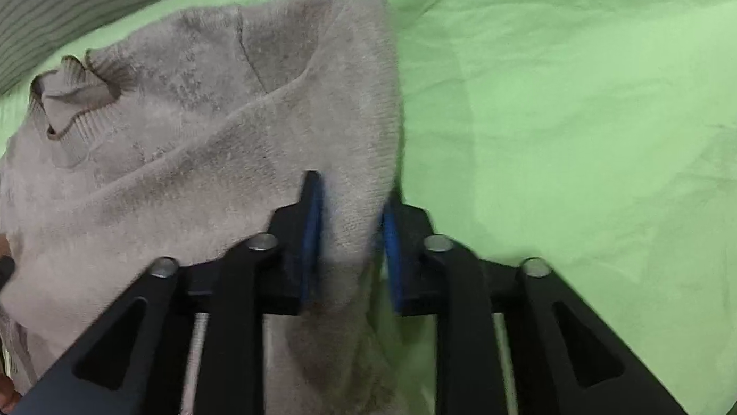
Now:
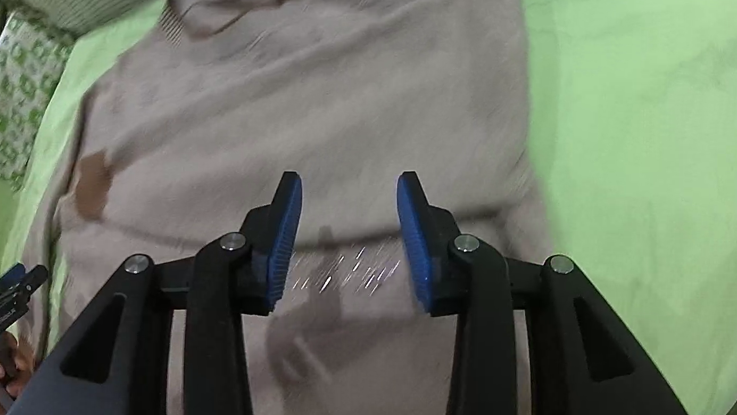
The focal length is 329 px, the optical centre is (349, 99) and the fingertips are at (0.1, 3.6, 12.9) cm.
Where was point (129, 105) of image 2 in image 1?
[19, 199]
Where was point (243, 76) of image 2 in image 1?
[88, 194]
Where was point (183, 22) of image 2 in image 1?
[44, 112]
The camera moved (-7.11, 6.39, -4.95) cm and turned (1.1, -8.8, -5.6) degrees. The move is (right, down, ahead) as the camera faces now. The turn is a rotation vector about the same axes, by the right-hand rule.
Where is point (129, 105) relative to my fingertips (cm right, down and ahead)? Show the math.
Same point in image 1: (19, 199)
Lens distortion: too large to triangulate
Depth: about 26.7 cm
Right of the camera: about -21.4 cm
Down from the camera: about 0.6 cm
From the fingertips = (right, down, depth) - fingertips = (-21.4, 0.6, 26.7) - (0.1, 3.6, 12.9) = (-21.5, -3.0, 13.8) cm
If I closed now, would that point be between the fingertips? no
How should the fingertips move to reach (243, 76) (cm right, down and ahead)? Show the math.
Same point in image 1: (88, 194)
Lens distortion: too large to triangulate
Depth: about 22.2 cm
Right of the camera: about -7.4 cm
Down from the camera: about -1.6 cm
From the fingertips = (right, down, depth) - fingertips = (-7.4, -1.6, 22.2) - (0.1, 3.6, 12.9) = (-7.5, -5.2, 9.3) cm
If I closed now, would that point be between the fingertips? no
